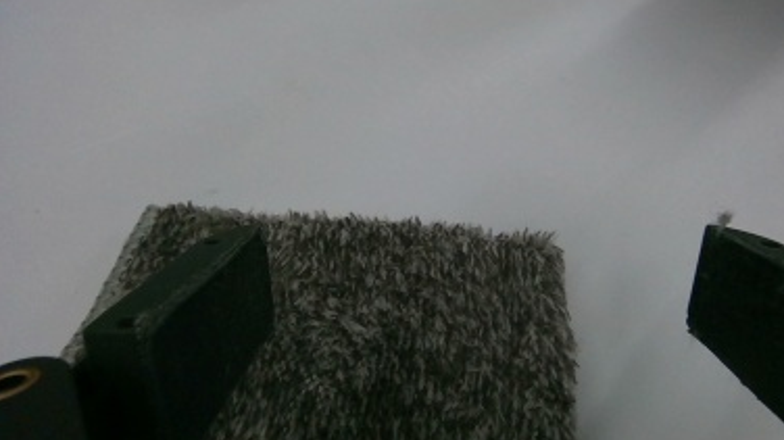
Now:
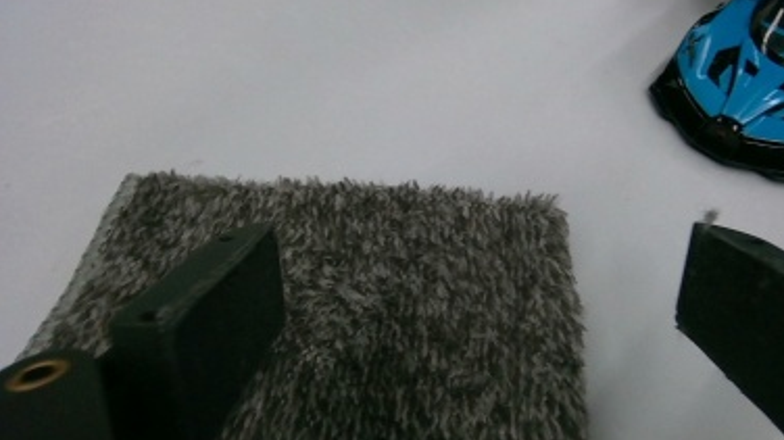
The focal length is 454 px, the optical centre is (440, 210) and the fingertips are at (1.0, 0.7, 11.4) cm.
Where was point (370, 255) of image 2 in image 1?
[372, 288]
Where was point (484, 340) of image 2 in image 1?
[479, 374]
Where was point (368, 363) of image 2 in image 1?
[366, 394]
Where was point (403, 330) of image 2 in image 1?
[401, 363]
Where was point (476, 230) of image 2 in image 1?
[474, 265]
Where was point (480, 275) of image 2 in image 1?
[478, 310]
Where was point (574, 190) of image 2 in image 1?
[572, 226]
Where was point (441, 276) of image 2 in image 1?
[439, 310]
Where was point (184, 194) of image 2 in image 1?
[200, 225]
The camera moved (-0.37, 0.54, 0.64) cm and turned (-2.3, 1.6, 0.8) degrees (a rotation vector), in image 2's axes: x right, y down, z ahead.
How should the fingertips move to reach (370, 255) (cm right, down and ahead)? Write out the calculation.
Same point in image 1: (372, 288)
Lens distortion: small
With the camera's turn undone = (372, 288) rotated by (2.3, -1.6, -0.8) degrees = (360, 271)
Parallax in y = 271 - 255 = 16 px
Pixels from centre = 271 - 210 = 61 px
Depth = (focal length × move down - pixels from centre × move ahead) / parallax = (454 × 0.54 - 61 × 0.64) / 16 = (245.16 - 39.04) / 16 = 206.12 / 16 = 12.9 cm
Right of the camera = (x - centre x) × depth / focal length = (370 - 440) × 12.9 / 454 = -2.0 cm
Down from the camera = (y - centre y) × depth / focal length = (255 - 210) × 12.9 / 454 = 1.3 cm
Offset = (right, down, depth) - fingertips = (-2.0, 1.3, 12.9) - (1.0, 0.7, 11.4) = (-3.0, 0.6, 1.5) cm
If I closed now, would that point be between the fingertips? maybe
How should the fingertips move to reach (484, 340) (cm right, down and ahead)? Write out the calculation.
Same point in image 1: (479, 374)
Lens distortion: small
With the camera's turn undone = (479, 374) rotated by (2.3, -1.6, -0.8) degrees = (468, 353)
Parallax in x = 468 - 484 = -16 px
Pixels from centre = 468 - 440 = 28 px
Depth = (focal length × move right - pixels from centre × move ahead) / parallax = (454 × (-0.37) - 28 × 0.64) / (-16) = (-167.98 - 17.92) / (-16) = -185.9 / (-16) = 11.6 cm
Right of the camera = (x - centre x) × depth / focal length = (484 - 440) × 11.6 / 454 = 1.1 cm
Down from the camera = (y - centre y) × depth / focal length = (340 - 210) × 11.6 / 454 = 3.3 cm
Offset = (right, down, depth) - fingertips = (1.1, 3.3, 11.6) - (1.0, 0.7, 11.4) = (0.1, 2.6, 0.2) cm
If I closed now, would that point be between the fingertips? no
